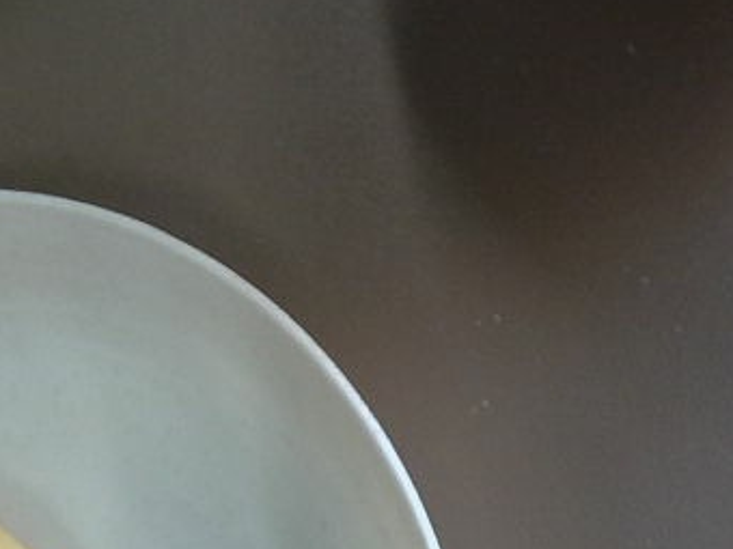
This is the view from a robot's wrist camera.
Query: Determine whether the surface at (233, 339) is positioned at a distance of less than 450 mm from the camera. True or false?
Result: true
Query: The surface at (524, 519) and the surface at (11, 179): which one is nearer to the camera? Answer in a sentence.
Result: Comparing the surface at (524, 519) and the surface at (11, 179), the smaller distance from the camera belongs to the surface at (524, 519).
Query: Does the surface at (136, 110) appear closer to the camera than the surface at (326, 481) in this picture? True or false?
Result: false
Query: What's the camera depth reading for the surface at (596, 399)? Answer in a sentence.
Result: The distance from the camera to the surface at (596, 399) is 176 mm.
